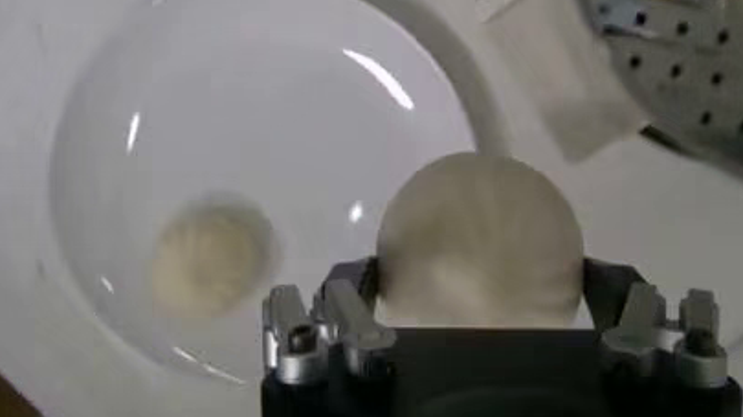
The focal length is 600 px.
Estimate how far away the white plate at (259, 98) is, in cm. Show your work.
True span ≈ 31.7 cm
Opposite edges: (91, 304), (373, 7)
Span in the image = √((373 − 91)² + (304 − 7)²) = 410 px
Distance = focal length × true span ÷ span in the image = 600 × 31.7 ÷ 410 = 46.4 cm
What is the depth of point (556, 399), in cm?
13.8
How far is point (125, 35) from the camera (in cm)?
42.0
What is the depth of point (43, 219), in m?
0.461
